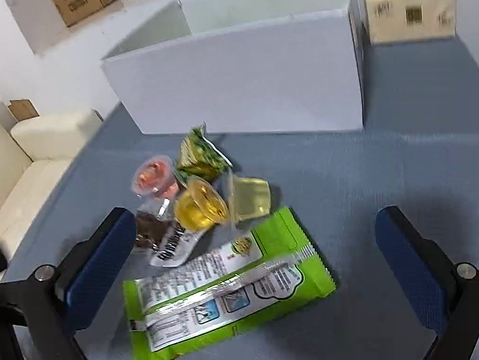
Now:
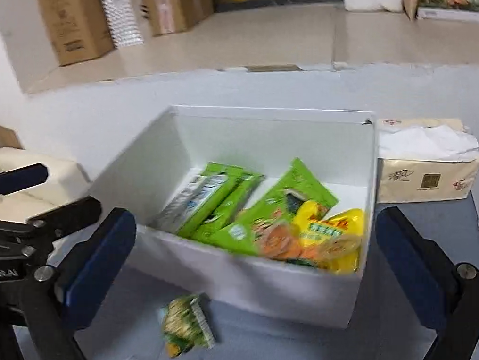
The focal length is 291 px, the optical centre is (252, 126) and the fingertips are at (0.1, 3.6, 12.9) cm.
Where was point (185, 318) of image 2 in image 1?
[196, 145]
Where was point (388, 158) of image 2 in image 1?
out of view
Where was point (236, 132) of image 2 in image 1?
[234, 6]
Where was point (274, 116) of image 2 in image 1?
out of view
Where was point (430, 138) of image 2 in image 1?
out of view
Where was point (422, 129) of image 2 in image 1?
out of view
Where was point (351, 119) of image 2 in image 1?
out of view
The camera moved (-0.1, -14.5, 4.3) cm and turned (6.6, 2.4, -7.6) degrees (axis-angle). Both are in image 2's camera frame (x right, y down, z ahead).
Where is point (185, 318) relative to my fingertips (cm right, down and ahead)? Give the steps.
Match in image 1: (196, 145)
Lens distortion: too large to triangulate
Depth by eye: about 22.7 cm
Right of the camera: about -6.4 cm
Down from the camera: about 18.2 cm
Offset = (right, down, depth) - fingertips = (-6.4, 18.2, 22.7) - (0.1, 3.6, 12.9) = (-6.5, 14.6, 9.8) cm
Between the fingers? no
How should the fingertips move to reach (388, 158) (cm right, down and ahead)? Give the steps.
Match in image 1: out of view, so can't triangulate
Depth by eye: about 30.1 cm
Right of the camera: about 15.4 cm
Down from the camera: about 3.5 cm
Offset = (right, down, depth) - fingertips = (15.4, 3.5, 30.1) - (0.1, 3.6, 12.9) = (15.3, -0.1, 17.2) cm
Between the fingers? no
